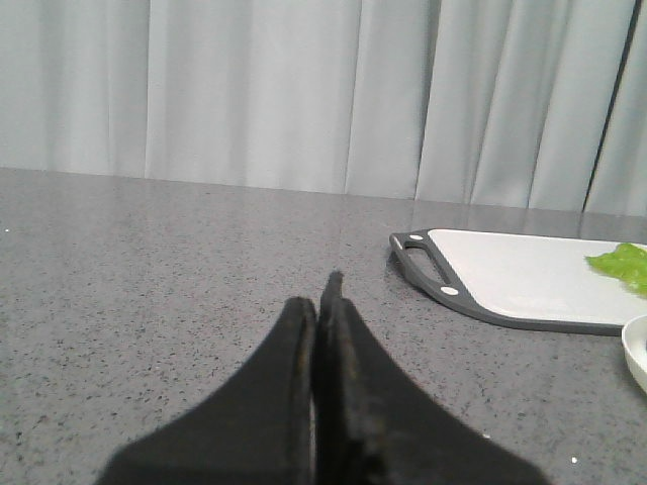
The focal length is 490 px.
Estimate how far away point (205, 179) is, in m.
0.793
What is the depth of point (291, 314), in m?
0.112
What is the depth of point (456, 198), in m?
0.813
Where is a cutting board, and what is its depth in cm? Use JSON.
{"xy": [511, 280], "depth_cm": 47.5}
